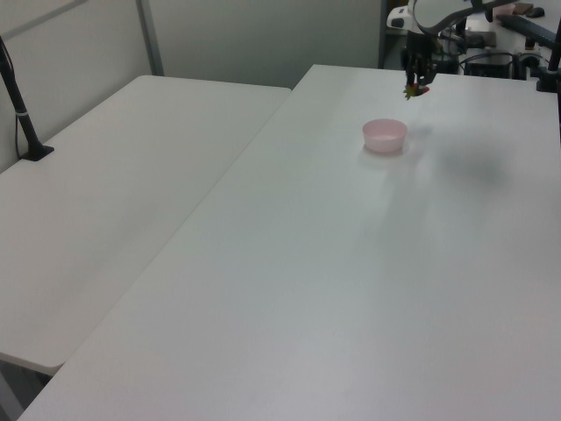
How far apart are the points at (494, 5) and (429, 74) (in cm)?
30.3
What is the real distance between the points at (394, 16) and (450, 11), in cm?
22.4
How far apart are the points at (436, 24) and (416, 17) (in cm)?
4.7
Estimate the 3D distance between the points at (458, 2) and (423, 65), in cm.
27.2
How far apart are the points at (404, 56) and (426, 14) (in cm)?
28.5
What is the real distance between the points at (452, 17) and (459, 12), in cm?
1.9
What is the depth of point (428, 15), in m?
1.126
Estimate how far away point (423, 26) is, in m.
1.153
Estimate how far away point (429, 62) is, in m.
1.335
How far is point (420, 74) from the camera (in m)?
1.369
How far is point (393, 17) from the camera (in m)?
1.295
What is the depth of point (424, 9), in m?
1.125
